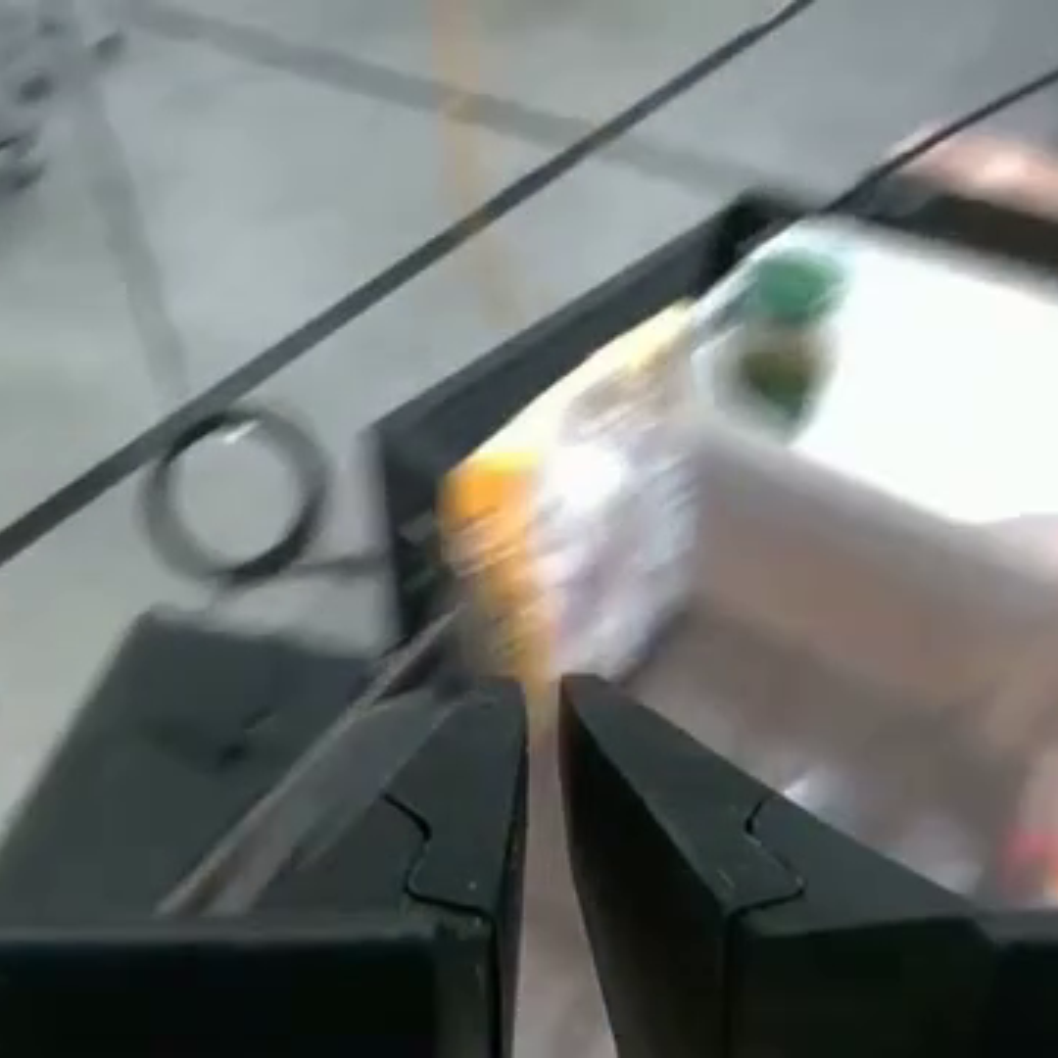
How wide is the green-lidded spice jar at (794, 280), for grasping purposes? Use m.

That'd be about 0.040m.

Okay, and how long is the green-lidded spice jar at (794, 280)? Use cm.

Best guess, 6.9cm.

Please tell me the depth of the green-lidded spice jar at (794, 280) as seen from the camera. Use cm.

It's about 40.5cm away.

